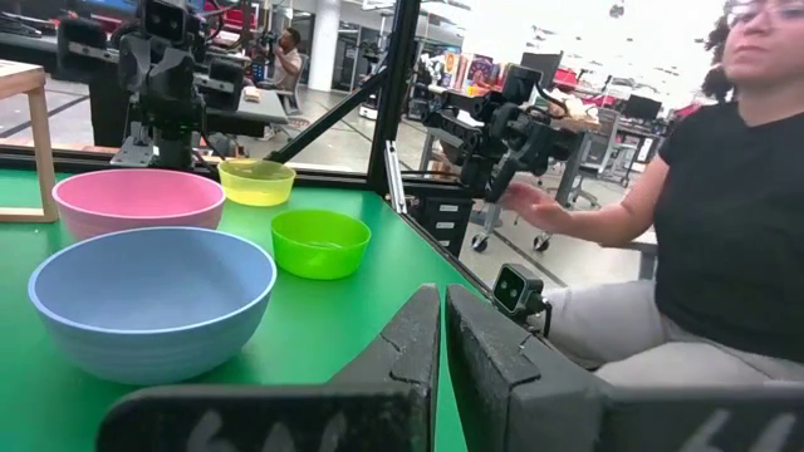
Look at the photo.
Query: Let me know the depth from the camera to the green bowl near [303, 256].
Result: 44.1 cm
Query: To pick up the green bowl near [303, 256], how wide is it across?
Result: 10.4 cm
